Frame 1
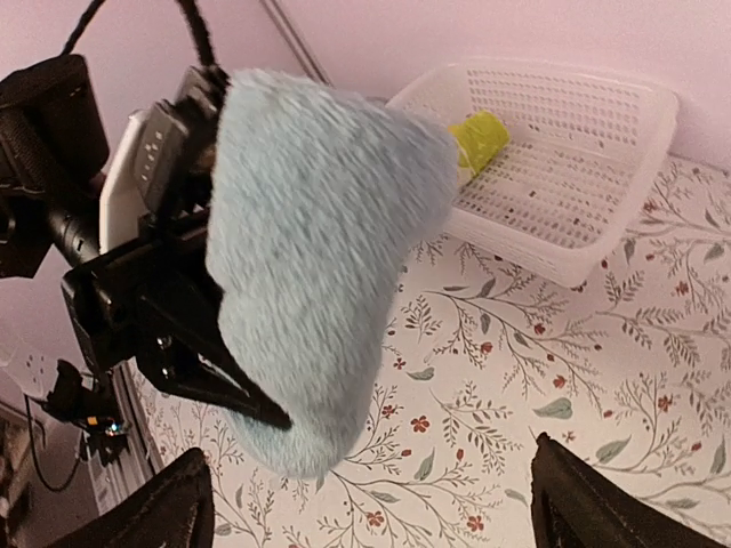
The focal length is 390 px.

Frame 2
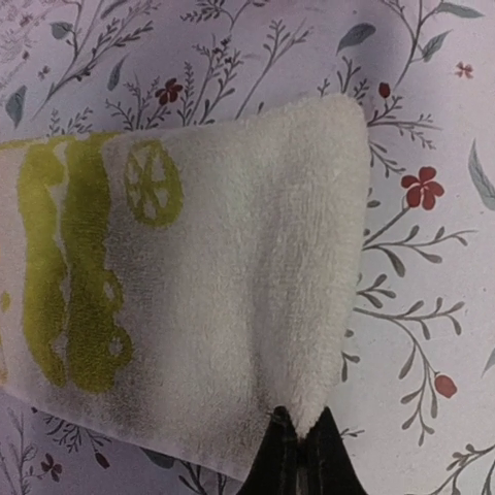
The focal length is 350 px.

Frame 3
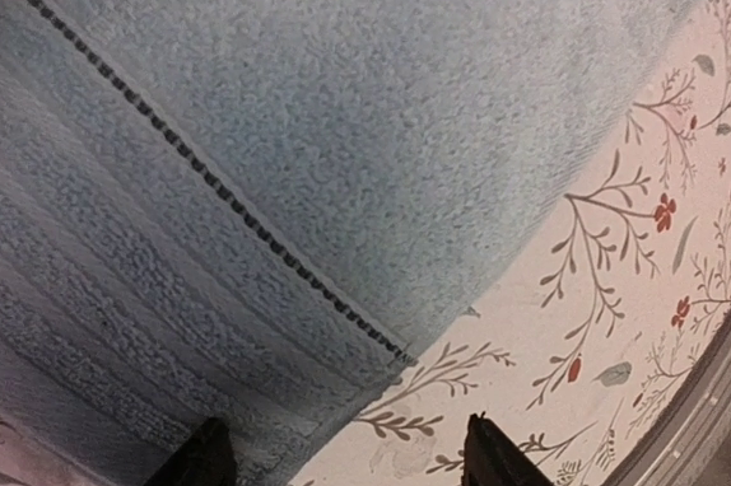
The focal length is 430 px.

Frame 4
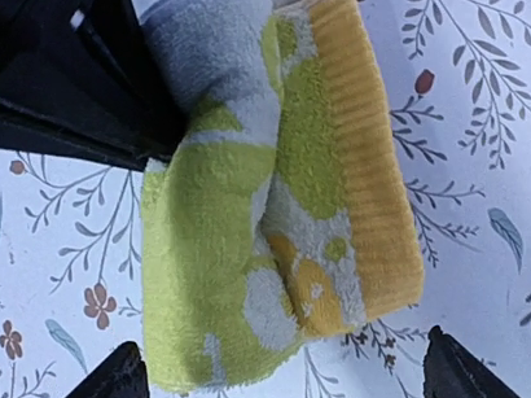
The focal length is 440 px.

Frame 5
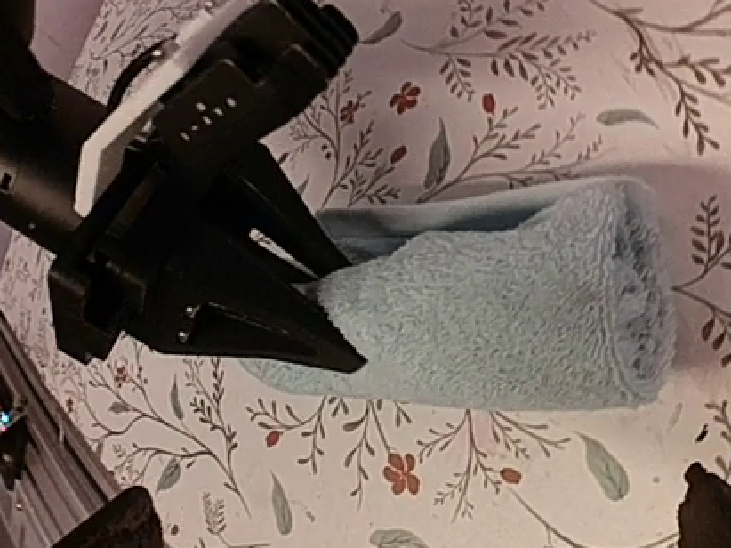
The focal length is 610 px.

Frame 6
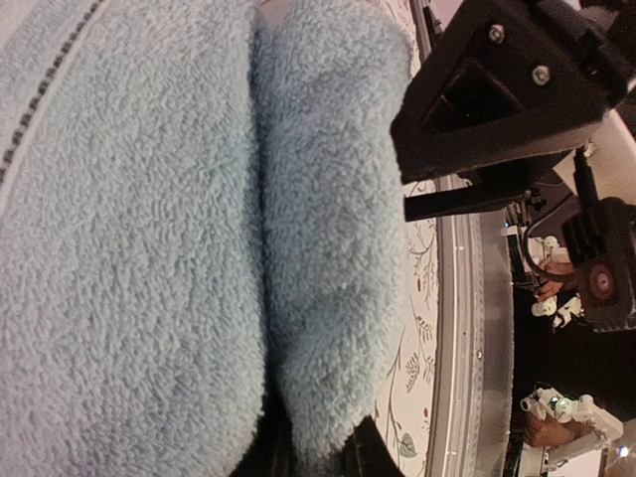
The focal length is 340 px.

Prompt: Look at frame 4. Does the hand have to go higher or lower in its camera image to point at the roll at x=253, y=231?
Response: up

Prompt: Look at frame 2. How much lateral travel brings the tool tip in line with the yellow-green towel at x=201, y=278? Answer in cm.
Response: left 3.3

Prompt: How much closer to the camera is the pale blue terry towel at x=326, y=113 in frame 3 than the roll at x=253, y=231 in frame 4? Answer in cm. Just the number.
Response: 3.3

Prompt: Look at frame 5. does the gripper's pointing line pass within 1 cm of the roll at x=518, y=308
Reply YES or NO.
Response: NO

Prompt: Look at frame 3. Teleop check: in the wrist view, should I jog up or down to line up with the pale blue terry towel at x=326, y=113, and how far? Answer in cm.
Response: up 7.0

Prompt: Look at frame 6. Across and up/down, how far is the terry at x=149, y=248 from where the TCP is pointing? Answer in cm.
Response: left 3.5, up 5.6

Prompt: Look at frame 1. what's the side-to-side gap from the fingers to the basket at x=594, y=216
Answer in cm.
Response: right 24.5

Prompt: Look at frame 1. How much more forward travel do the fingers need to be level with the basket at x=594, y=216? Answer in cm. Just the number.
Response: 29.6

